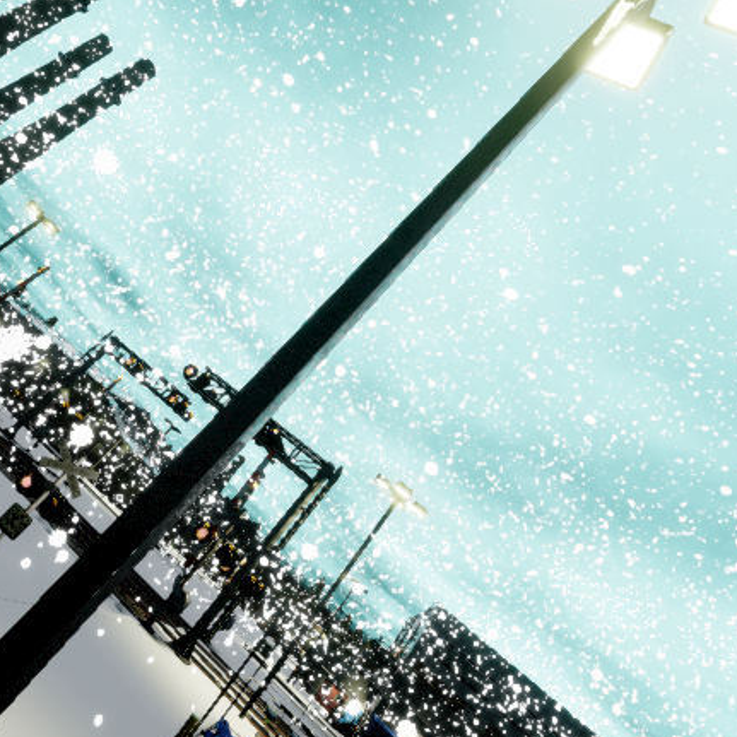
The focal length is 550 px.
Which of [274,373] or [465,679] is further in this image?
[465,679]

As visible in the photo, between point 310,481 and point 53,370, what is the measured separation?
50.0m

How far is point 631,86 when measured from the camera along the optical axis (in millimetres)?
6350

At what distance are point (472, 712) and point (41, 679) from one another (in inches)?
2265

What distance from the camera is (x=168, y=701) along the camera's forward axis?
45.5ft

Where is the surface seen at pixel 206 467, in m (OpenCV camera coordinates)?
(-0.83, 0.48, 2.70)

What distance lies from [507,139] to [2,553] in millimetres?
15508

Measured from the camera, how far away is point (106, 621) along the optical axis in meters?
15.3

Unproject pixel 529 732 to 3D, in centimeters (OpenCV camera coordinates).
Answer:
(1459, 3408, 5703)

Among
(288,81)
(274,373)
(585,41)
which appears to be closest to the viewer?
(274,373)

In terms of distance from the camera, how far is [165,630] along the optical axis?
70.1 feet

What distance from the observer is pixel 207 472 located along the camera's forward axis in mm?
2707

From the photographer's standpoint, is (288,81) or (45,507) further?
(45,507)

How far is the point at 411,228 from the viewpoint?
3.50m

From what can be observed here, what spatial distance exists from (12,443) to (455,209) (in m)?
34.7

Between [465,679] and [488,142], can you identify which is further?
[465,679]

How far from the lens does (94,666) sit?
451 inches

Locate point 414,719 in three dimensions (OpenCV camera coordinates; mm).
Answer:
(3775, 32523, 55114)

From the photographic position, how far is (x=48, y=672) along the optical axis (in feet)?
30.3

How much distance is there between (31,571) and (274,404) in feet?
49.7

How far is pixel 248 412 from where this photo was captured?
9.35 feet

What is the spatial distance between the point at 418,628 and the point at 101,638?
186 ft

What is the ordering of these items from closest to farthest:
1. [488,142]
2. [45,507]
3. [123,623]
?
[488,142]
[45,507]
[123,623]
